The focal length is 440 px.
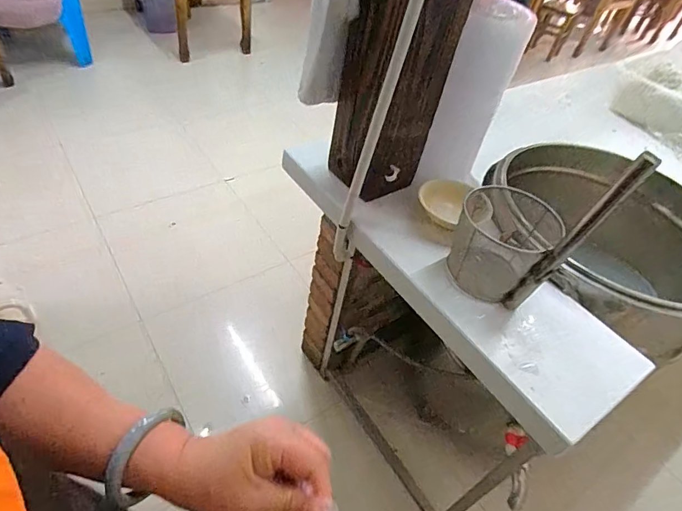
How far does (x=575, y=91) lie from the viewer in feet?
4.848

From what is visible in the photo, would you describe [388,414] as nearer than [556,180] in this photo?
No

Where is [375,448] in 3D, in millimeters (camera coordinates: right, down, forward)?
(109, 626, 1452)

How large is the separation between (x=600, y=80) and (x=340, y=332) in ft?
3.835

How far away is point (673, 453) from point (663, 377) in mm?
262

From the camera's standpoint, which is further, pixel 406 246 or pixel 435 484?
pixel 435 484

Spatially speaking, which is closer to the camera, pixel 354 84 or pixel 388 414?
pixel 354 84

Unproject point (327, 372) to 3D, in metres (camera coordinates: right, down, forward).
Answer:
(-0.049, 0.397, 1.503)

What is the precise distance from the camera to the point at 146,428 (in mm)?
322

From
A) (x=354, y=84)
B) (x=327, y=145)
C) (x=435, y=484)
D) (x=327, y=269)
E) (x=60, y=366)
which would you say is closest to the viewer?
(x=60, y=366)

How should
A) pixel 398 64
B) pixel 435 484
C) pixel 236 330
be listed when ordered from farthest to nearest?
1. pixel 236 330
2. pixel 435 484
3. pixel 398 64

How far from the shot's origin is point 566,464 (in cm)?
151.3

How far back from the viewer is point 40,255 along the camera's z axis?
158.7 cm

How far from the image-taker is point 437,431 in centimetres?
139.3

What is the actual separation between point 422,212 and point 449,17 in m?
0.355

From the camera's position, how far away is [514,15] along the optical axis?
799 millimetres

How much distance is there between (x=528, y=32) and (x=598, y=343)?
1.861 feet

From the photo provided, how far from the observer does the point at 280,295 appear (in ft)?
6.177

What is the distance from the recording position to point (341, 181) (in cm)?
101.0

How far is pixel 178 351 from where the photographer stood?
1.793 meters

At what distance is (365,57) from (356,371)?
3.332 ft

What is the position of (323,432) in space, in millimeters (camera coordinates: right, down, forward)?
(-62, 597, 1500)

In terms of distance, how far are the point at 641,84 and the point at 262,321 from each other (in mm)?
1567
